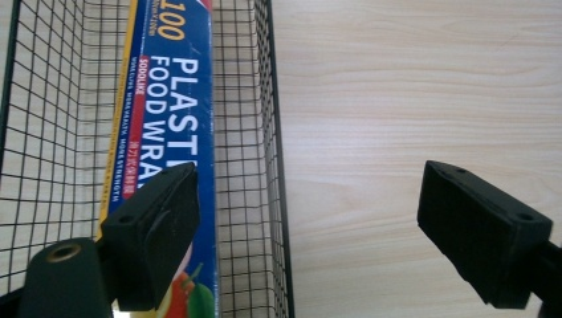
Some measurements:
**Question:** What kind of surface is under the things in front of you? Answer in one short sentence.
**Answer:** It is a pale surface with a light wood-grain look.

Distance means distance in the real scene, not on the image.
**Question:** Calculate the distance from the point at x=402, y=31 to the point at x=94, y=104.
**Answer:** Just about 0.296 m.

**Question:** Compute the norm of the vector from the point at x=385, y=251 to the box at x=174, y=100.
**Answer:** It comes to 0.207 m.

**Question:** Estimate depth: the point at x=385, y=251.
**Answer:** Depth: 0.248 m.

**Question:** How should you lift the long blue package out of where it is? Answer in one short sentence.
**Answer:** I should grip it gently across its narrow sides and lift it straight up so it doesn't get crushed or snag on the wire.

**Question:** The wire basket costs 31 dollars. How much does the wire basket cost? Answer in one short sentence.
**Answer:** The wire basket costs 31 dollars.

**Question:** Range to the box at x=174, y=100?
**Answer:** Approximately 0.152 m.

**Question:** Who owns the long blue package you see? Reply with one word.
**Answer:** Unknown

